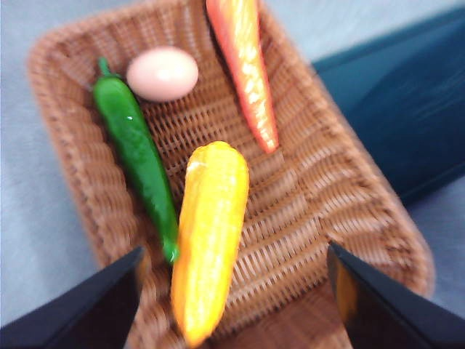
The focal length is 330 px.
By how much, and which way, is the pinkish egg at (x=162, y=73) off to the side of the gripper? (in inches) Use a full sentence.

Lining my fingers up with the pinkish egg at (x=162, y=73) takes a sideways move of 2.4 in left.

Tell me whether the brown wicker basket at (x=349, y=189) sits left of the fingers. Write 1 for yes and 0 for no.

0

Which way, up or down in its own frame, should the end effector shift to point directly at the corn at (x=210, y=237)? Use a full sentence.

For pointing at the corn at (x=210, y=237), the required vertical shift in gripper coordinates is down.

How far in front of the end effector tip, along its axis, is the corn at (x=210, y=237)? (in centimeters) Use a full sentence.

The axial distance from the jaws to the corn at (x=210, y=237) is 8.9 cm.

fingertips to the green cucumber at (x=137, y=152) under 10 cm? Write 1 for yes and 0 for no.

0

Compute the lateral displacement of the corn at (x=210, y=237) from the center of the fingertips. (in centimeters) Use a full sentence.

To be in line with the corn at (x=210, y=237), the fingertips should slide 2.0 cm left.

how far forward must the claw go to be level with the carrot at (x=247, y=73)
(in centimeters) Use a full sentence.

The forward offset of the carrot at (x=247, y=73) from the gripper's fingertips along the gripper's pointing direction is 17.8 cm.

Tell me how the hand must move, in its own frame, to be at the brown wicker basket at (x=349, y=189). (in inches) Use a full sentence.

Measured from the fingertips in the gripper's frame, the brown wicker basket at (x=349, y=189) lies 3.3 in right, 1.1 in down and 5.0 in forward.

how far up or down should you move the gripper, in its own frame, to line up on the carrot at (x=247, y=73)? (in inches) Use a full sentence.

In gripper coordinates, the vertical correction needed to align with the carrot at (x=247, y=73) is 2.1 in up.

